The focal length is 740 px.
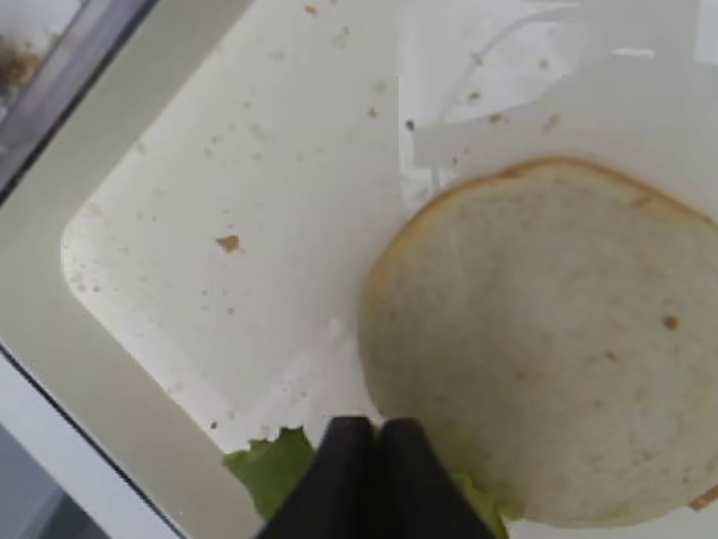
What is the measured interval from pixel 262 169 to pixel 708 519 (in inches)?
5.73

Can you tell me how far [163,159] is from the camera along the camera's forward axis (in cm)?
20.2

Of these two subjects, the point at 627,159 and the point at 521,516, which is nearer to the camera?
the point at 627,159

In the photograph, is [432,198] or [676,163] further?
[432,198]

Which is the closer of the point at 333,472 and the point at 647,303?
the point at 333,472

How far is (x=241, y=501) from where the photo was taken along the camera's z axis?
0.231m

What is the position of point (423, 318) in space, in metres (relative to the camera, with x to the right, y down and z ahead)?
(0.016, 0.012, 0.179)

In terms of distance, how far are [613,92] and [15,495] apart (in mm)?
420

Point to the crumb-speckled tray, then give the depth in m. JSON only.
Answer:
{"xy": [40, 311], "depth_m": 0.219}

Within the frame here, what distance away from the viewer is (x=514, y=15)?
162 mm

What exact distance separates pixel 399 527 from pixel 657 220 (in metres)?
0.098

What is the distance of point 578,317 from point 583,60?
0.056 metres

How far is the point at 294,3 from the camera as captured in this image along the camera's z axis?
17.7 cm

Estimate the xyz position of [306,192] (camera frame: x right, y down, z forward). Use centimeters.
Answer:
(-1.4, -2.0, 19.2)

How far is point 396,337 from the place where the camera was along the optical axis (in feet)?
0.601

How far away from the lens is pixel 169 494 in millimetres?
218

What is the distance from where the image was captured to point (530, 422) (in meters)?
0.180

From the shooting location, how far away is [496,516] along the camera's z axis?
0.176 meters
